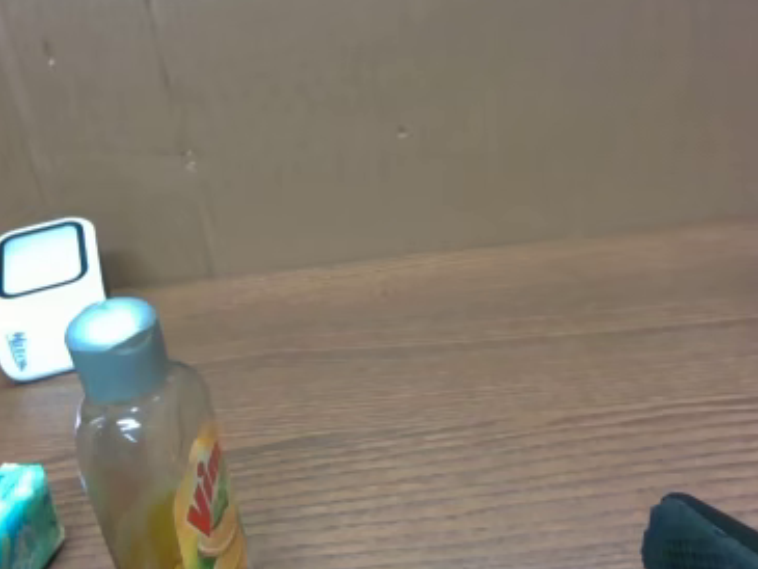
### Which side of the frame, left or right, holds the teal packet near <13, 538>?
left

### Which direction, right or left as seen in the image, should the yellow bottle near <148, 435> be nudged to get it closer to the teal packet near <13, 538>?
left

